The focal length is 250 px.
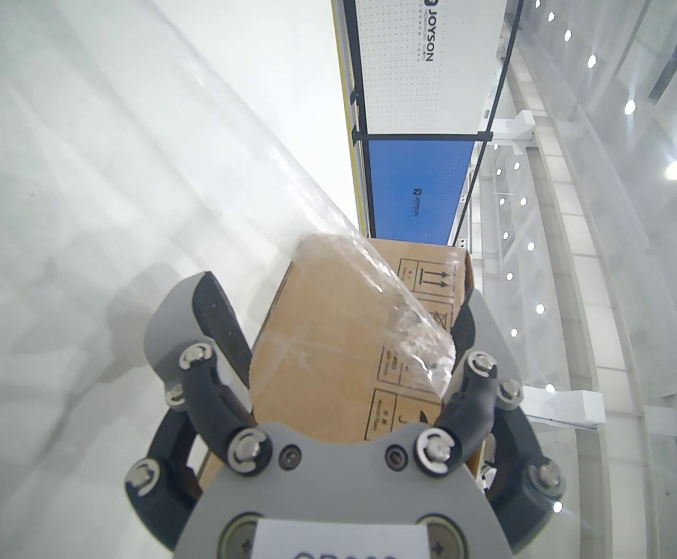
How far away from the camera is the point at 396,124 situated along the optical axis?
212.1cm

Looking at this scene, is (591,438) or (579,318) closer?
(591,438)

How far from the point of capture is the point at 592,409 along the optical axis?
18.415 ft

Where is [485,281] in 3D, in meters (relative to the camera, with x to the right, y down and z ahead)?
(5.168, 0.064, 9.192)

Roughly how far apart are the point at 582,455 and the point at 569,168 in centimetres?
938.3

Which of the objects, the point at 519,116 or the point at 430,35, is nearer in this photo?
the point at 430,35

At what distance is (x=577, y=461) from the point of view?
6.097 meters

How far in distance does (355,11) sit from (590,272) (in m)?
9.593

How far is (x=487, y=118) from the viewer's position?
1895 millimetres

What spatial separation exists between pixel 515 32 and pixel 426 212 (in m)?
1.610

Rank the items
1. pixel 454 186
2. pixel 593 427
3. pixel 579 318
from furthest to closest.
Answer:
pixel 579 318 → pixel 593 427 → pixel 454 186

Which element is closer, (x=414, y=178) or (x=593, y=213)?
(x=414, y=178)

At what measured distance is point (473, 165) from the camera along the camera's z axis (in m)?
2.278

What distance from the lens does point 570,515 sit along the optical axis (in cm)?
567.8

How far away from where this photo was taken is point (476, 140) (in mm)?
2048

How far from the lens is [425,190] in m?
2.602

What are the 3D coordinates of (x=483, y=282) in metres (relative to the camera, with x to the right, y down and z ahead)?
(5.086, 0.103, 9.187)

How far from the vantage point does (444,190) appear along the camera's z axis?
2.538 meters

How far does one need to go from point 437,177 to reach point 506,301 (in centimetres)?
829.7

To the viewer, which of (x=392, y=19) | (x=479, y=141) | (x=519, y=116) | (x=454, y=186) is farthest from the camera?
(x=519, y=116)

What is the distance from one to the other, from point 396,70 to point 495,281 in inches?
359.32

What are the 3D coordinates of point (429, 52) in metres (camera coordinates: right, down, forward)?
(0.579, -1.558, 1.647)

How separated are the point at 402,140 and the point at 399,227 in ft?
3.612
